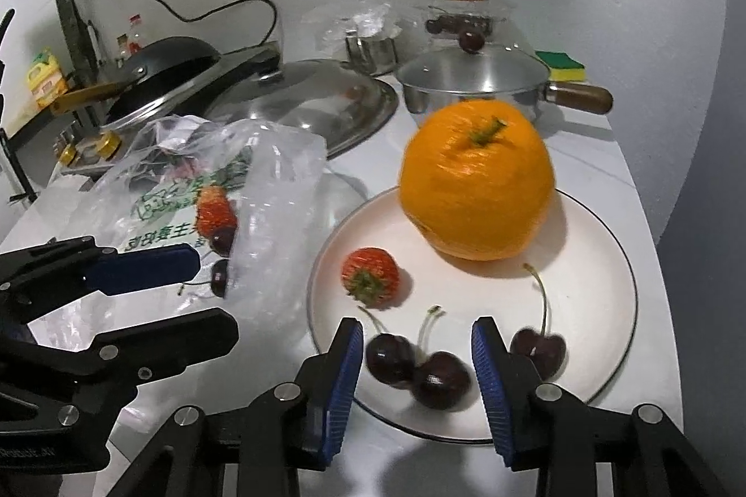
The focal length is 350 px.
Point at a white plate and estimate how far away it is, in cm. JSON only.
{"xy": [602, 254], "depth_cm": 19.5}
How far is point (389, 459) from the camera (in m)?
0.15
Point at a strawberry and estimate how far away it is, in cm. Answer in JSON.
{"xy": [369, 274], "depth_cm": 18.9}
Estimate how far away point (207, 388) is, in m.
0.18
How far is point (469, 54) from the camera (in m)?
0.33
